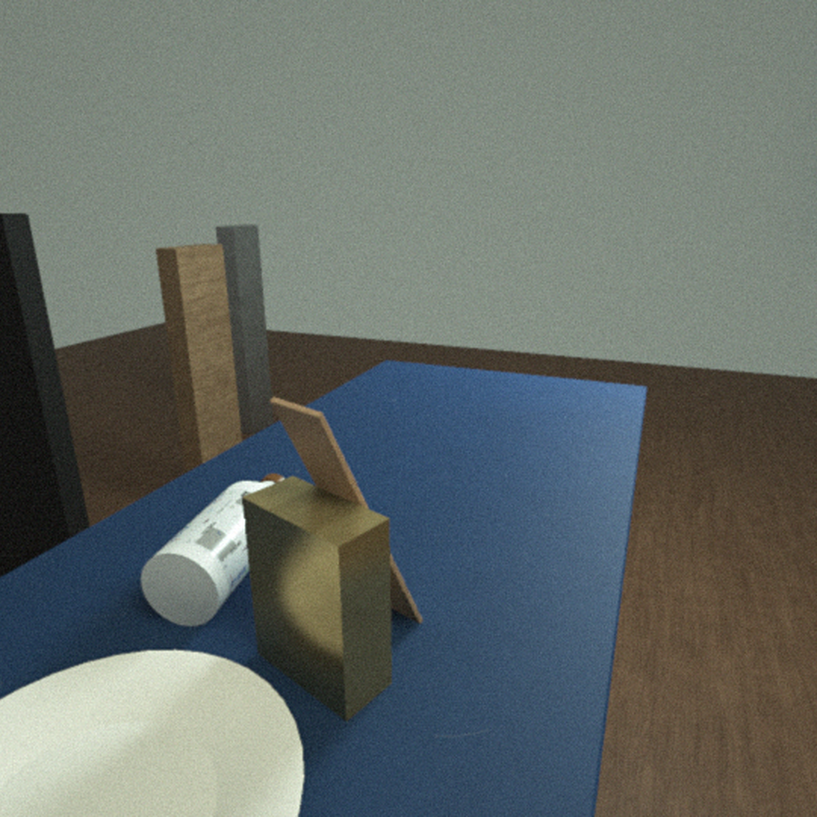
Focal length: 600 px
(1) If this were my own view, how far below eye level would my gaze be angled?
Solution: 19°
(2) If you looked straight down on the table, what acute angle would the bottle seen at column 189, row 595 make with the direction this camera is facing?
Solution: 12°
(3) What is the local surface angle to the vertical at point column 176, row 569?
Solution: 0°
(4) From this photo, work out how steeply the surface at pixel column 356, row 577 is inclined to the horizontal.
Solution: 90°
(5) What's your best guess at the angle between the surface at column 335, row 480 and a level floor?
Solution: 65°
